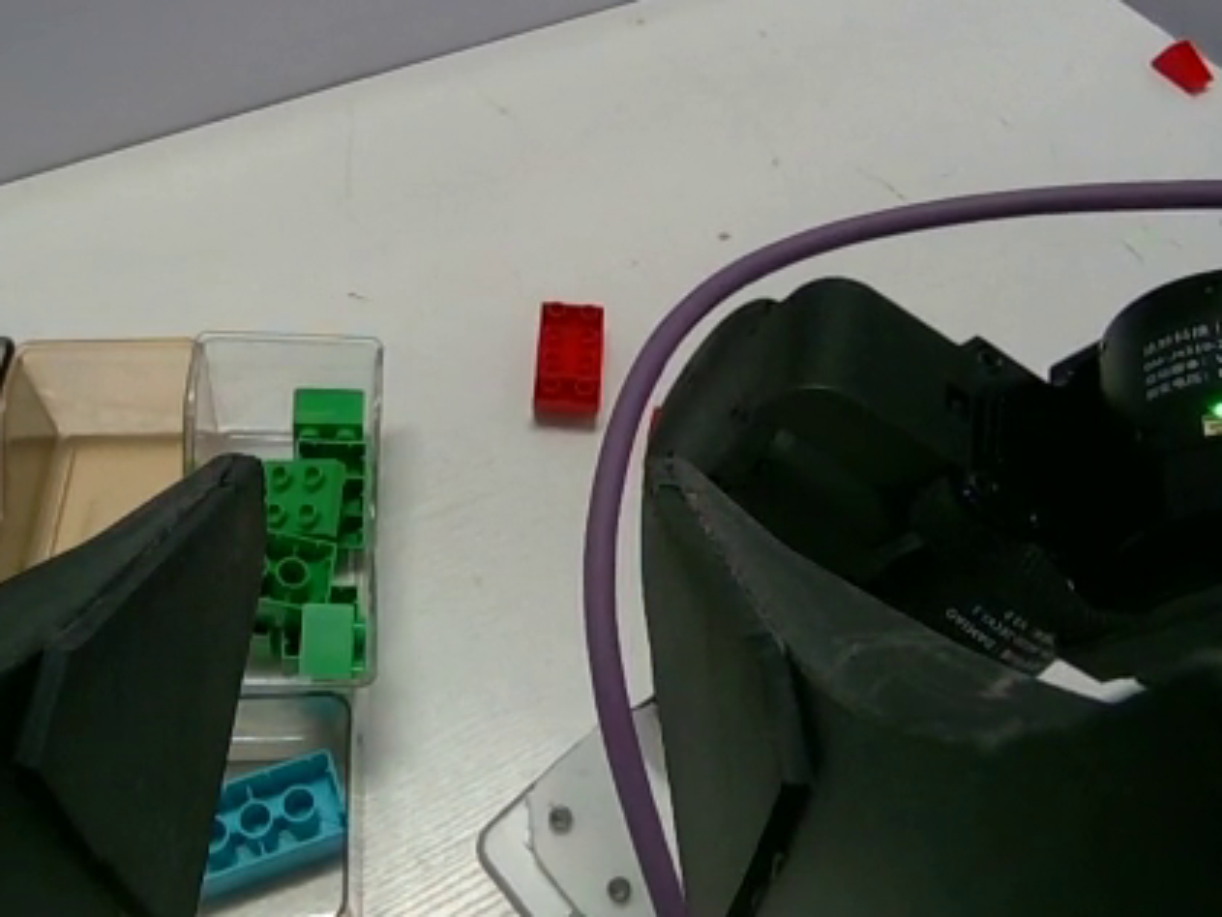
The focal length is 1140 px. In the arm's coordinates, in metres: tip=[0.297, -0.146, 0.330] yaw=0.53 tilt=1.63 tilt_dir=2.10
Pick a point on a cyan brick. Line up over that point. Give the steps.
Cyan brick: pixel (274, 822)
Going straight down, the gripper lands: below the image
Gap right in the image ≈ -0.064 m
Gap up in the image ≈ 0.062 m
Image right, in the arm's axes = (cos(yaw), sin(yaw)) = (cos(0.53), sin(0.53)) = (0.863, 0.506)
Image up, in the arm's axes = (-sin(yaw), cos(yaw)) = (-0.506, 0.863)
Move = gap right × image right + gap up × image up = -0.064 × (0.863, 0.506) + 0.062 × (-0.506, 0.863) = (-0.087, 0.021) m
Target = tip + move = (0.297, -0.146) + (-0.087, 0.021) = (0.210, -0.125) m
Length of the move = √((-0.087)² + 0.021²) = 0.089 m
Lined up before moving (within 0.02 m)? 0.089 ≥ 0.02, so no
